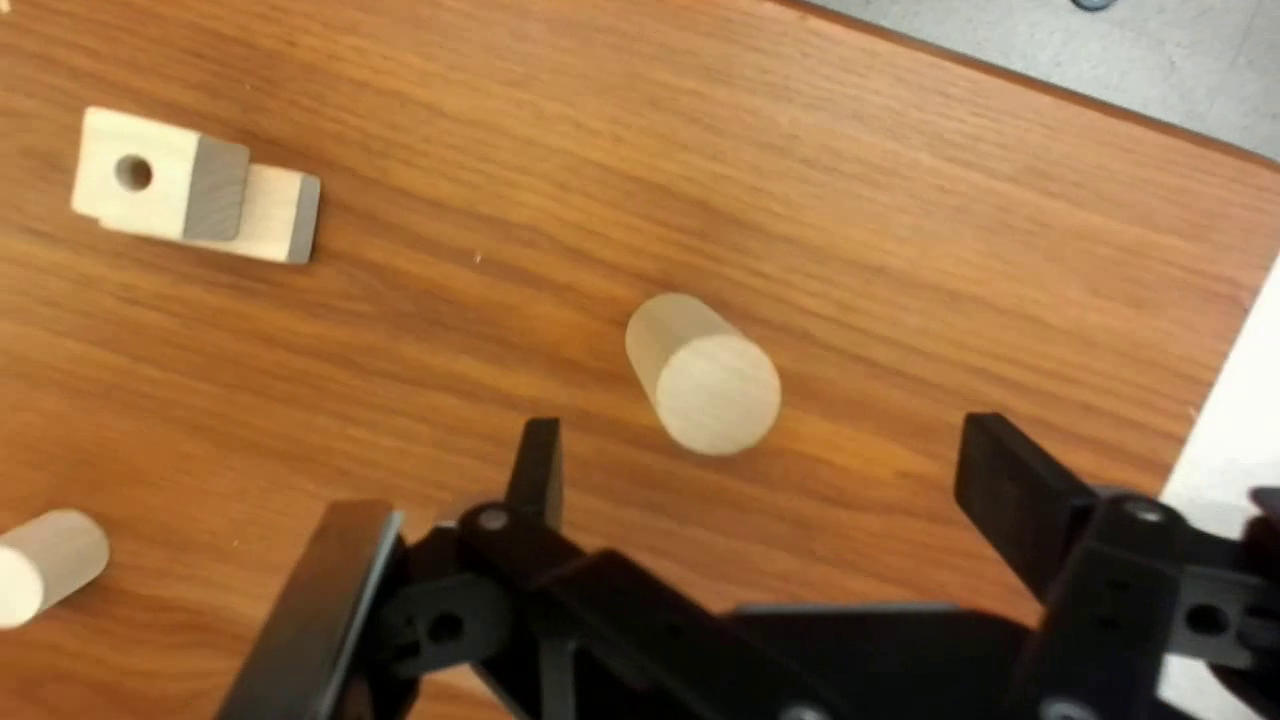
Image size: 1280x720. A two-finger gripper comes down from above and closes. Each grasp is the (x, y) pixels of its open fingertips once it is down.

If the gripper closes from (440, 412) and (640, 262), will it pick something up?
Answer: No

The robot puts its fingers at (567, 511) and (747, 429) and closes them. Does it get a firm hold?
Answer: No

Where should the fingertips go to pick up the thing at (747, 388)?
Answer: [[623, 406], [784, 313]]

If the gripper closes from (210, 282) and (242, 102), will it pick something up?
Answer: Yes

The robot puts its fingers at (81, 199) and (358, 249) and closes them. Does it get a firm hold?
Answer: Yes

